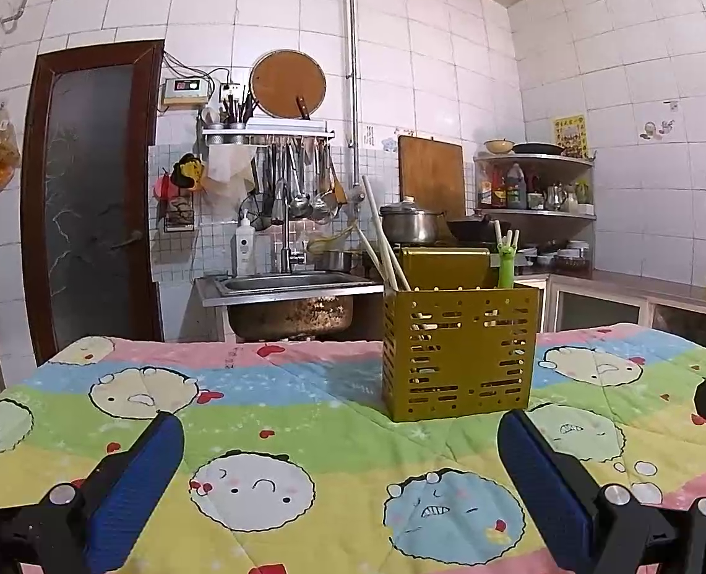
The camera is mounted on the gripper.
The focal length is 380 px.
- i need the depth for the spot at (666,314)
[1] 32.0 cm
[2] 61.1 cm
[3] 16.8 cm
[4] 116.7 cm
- 4
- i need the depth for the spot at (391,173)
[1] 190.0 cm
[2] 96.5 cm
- 1
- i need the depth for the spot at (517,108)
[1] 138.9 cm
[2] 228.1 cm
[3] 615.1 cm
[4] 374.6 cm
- 2
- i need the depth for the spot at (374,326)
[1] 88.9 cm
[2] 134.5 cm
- 2
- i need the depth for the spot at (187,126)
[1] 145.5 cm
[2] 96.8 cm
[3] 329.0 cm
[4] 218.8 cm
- 1
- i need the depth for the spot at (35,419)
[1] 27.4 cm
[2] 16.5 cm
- 1
